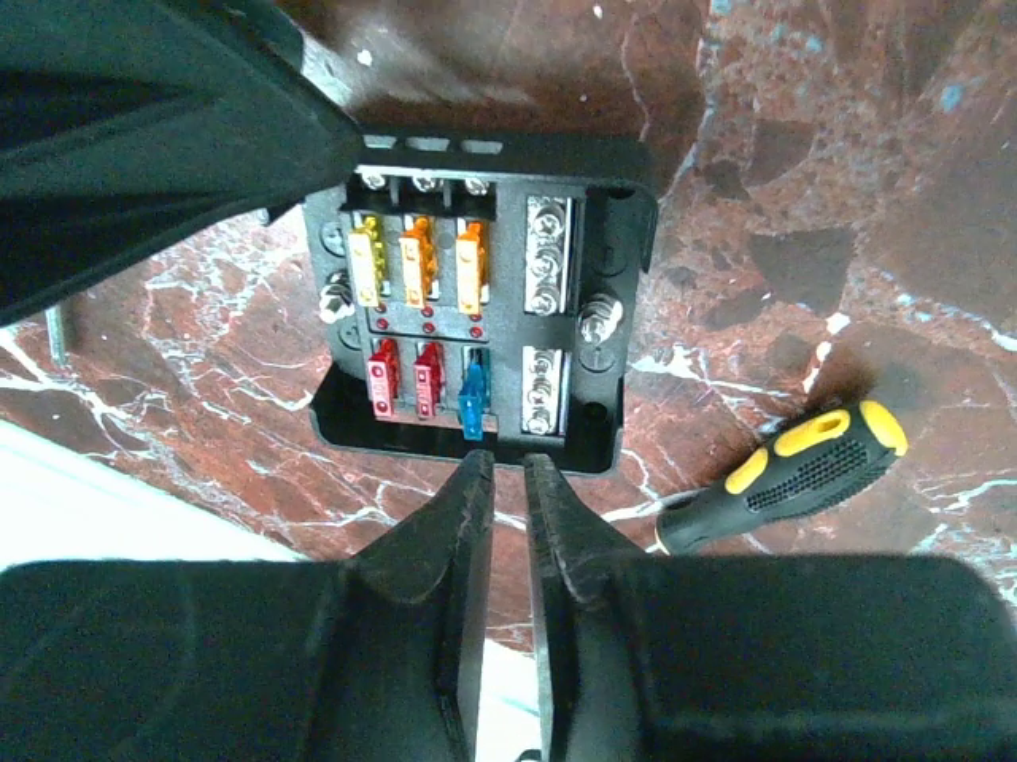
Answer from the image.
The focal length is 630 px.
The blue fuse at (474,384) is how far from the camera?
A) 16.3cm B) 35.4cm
A
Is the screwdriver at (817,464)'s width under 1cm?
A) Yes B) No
B
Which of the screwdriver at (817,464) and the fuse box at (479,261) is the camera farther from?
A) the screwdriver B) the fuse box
A
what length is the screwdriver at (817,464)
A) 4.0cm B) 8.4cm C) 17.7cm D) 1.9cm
B
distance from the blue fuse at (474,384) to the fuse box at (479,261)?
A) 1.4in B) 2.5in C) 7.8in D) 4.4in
A
